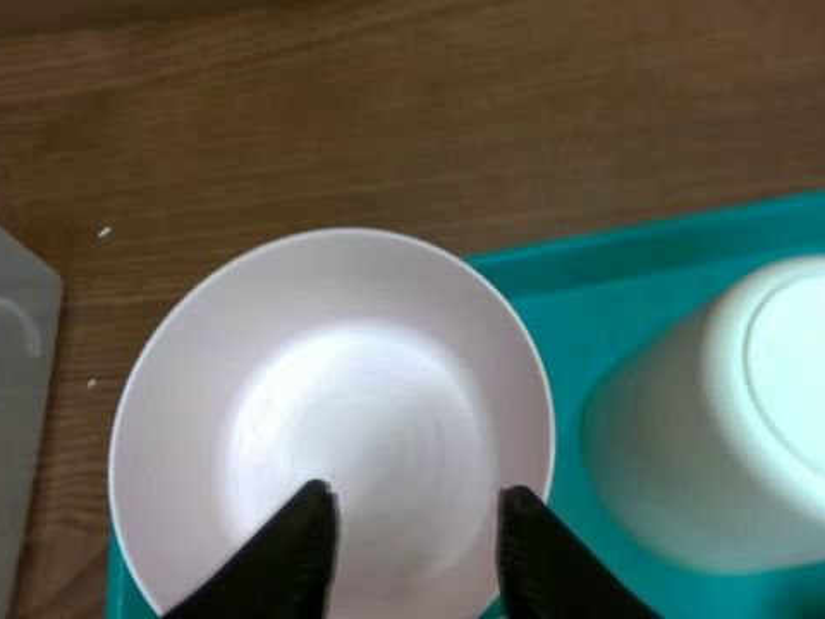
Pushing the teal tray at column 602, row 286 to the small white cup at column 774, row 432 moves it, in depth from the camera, closer
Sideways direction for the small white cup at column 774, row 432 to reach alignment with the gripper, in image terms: left.
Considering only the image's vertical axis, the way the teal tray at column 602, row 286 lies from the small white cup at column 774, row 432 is up.
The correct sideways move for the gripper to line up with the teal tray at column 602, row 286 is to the right.
